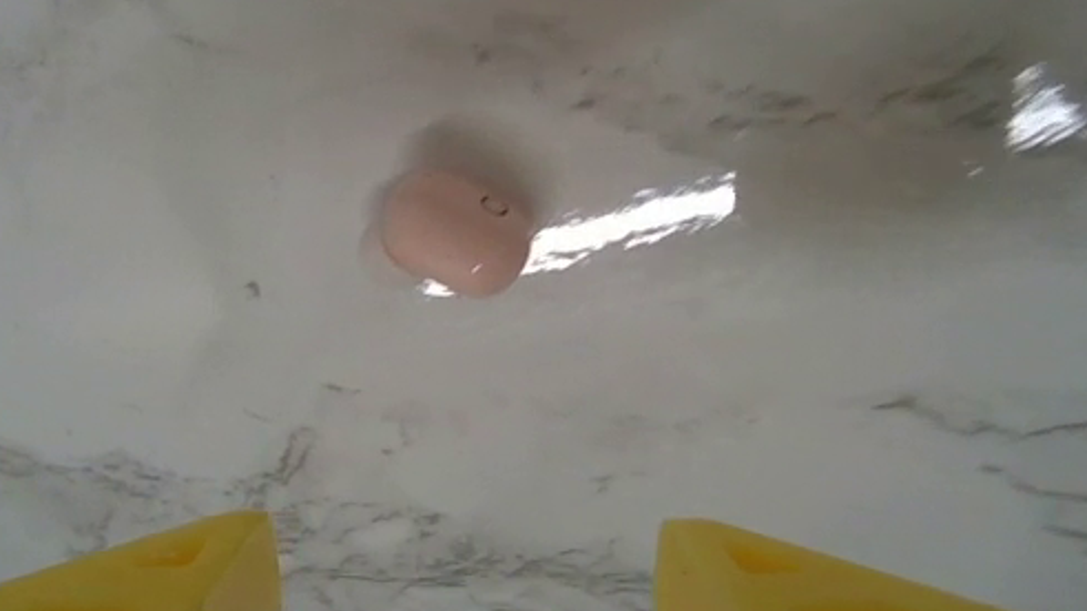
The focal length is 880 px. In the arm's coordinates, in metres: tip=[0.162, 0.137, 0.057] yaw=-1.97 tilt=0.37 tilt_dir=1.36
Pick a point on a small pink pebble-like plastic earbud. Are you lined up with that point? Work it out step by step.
Small pink pebble-like plastic earbud: at (459, 235)
Spot straight below the gripper: (583, 302)
Offset right in the image ≈ -0.018 m
Offset up in the image ≈ 0.011 m
Image right, in the arm's axes = (cos(yaw), sin(yaw)) = (cos(-1.97), sin(-1.97)) = (-0.389, -0.921)
Image up, in the arm's axes = (-sin(yaw), cos(yaw)) = (0.921, -0.389)
Move = offset right × image right + offset up × image up = -0.018 × (-0.389, -0.921) + 0.011 × (0.921, -0.389) = (0.017, 0.012) m
New position = tip + move = (0.162, 0.137) + (0.017, 0.012) = (0.179, 0.149) m
Length of the move = √(0.017² + 0.012²) = 0.021 m
Lined up (within 0.02 m)? 0.021 ≥ 0.02, so no
